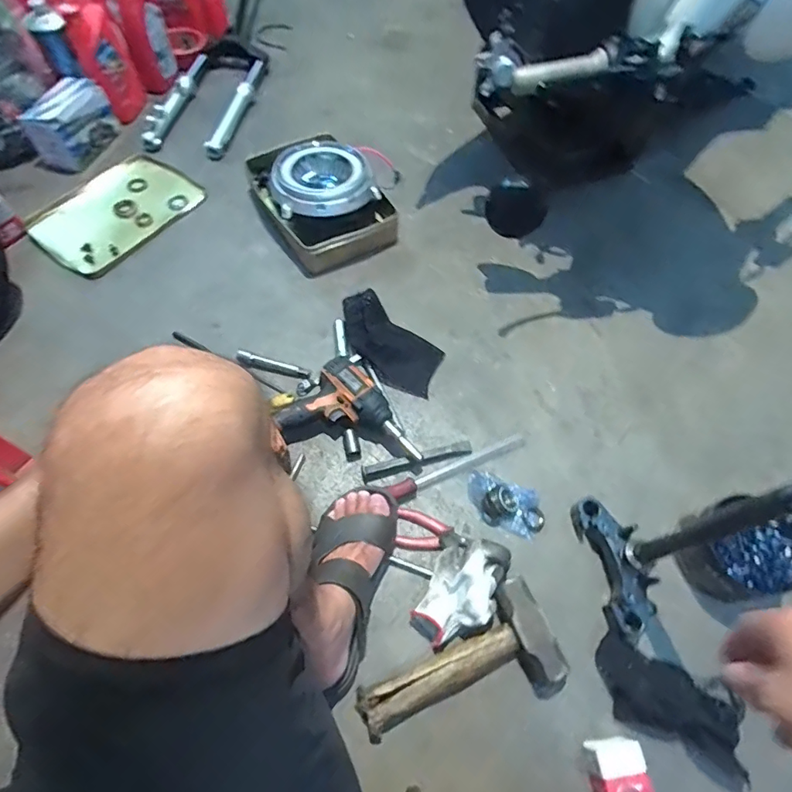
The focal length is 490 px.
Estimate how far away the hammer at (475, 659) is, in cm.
60.5
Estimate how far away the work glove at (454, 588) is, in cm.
64.5
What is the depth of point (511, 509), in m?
0.71
